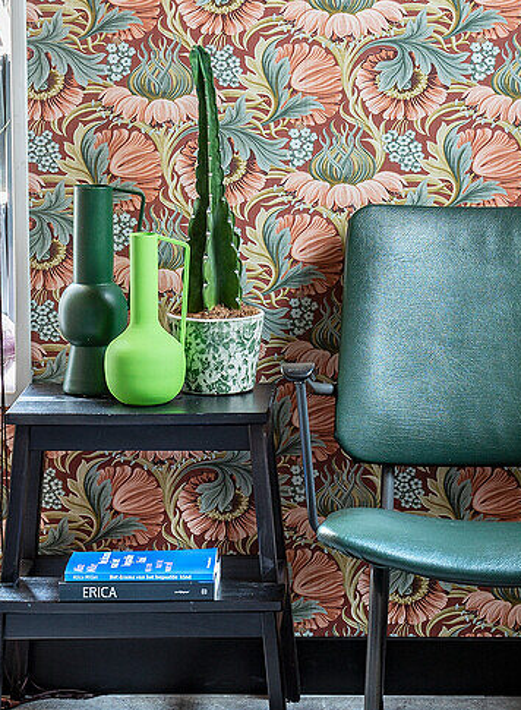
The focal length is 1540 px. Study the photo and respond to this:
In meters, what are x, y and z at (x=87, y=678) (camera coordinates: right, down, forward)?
(-0.35, 0.66, 3.25)

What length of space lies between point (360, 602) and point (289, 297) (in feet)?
2.10

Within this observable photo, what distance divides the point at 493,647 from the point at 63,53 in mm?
1488

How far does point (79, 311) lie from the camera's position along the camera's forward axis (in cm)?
297

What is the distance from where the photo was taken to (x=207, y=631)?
2856 millimetres

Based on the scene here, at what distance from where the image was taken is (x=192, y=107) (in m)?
3.09

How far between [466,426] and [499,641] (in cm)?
50

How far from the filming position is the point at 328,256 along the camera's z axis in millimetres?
3123

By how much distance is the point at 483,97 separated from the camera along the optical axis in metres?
3.02

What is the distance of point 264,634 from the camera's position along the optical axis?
2.82 m

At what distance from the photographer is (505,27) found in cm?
299

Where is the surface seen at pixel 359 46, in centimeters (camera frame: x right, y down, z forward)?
(20, -62, 303)

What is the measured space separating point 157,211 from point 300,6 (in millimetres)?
507

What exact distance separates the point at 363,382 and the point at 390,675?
65 cm

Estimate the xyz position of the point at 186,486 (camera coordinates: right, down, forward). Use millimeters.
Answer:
(-150, 267, 3206)

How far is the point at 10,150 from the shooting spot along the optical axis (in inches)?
125

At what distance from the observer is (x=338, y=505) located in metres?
3.18

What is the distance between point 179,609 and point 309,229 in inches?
31.4
